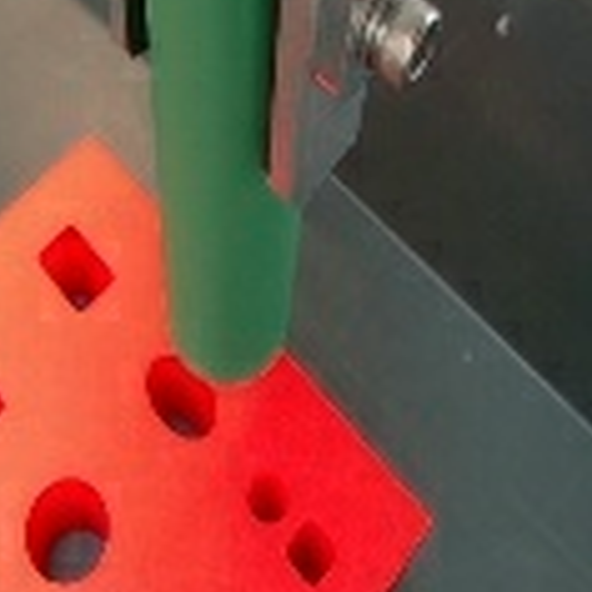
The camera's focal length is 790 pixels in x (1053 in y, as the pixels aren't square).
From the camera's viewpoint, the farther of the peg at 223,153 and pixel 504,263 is pixel 504,263.
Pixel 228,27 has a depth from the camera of 11.7 cm.
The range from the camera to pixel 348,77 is 11.3 cm.
